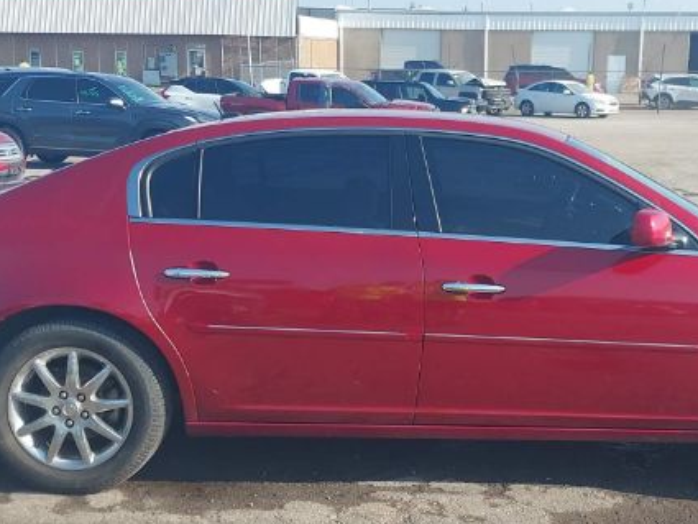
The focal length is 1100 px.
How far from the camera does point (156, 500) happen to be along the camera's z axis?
4.68 m

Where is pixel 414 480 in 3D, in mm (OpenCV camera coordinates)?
(292, 965, 4842)

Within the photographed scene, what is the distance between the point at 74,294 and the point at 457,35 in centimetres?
6122

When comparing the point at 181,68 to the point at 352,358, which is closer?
the point at 352,358

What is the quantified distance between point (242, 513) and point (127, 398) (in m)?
0.69

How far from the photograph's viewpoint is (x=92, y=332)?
463cm

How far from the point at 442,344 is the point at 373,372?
31cm

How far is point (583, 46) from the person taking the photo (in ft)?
207

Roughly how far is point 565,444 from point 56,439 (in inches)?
91.9

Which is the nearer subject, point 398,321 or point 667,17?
point 398,321

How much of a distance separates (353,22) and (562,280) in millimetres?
61958

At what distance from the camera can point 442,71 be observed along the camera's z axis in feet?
139

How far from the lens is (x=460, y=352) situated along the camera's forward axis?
4504 millimetres

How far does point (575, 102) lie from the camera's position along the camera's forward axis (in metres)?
41.5

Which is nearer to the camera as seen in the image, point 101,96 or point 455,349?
point 455,349

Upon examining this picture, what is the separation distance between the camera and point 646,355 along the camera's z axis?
4.45 meters

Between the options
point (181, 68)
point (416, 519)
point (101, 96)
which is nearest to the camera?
point (416, 519)

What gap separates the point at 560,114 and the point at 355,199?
126 ft

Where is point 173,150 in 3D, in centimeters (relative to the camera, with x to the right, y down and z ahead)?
(-75, -48, 483)

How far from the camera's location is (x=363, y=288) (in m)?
4.50

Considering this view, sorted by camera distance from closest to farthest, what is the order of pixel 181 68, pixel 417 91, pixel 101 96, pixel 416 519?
pixel 416 519
pixel 101 96
pixel 417 91
pixel 181 68

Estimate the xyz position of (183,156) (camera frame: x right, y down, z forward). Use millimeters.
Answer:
(-710, -454, 4823)

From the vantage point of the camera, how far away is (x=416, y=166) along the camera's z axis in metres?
4.71
